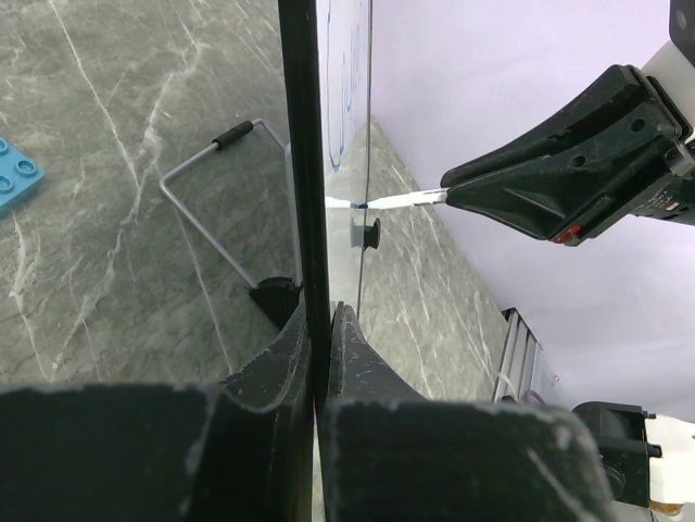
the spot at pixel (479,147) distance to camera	609mm
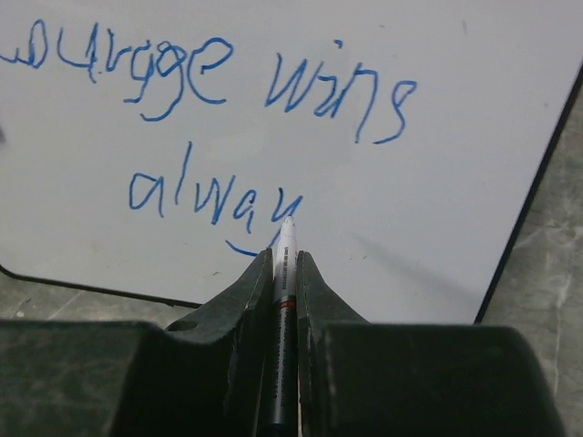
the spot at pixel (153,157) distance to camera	258mm
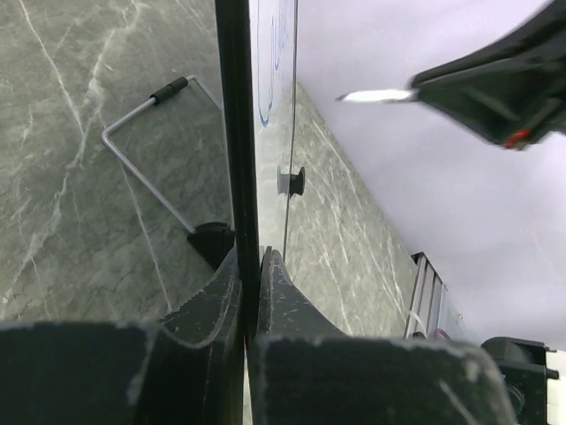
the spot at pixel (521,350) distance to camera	420mm
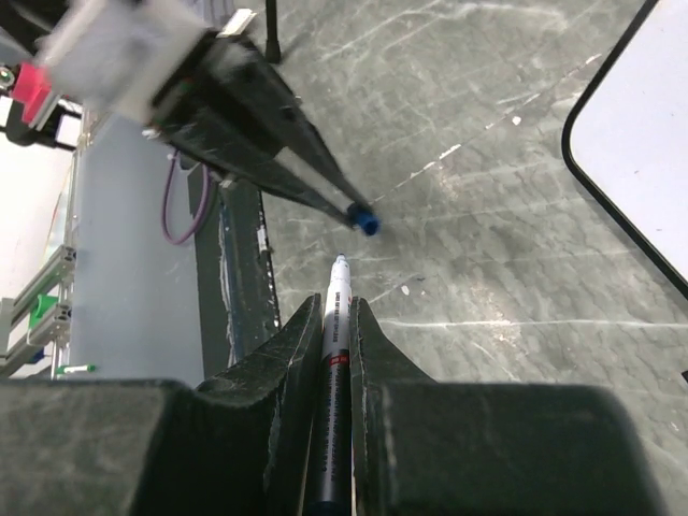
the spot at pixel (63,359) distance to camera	709mm
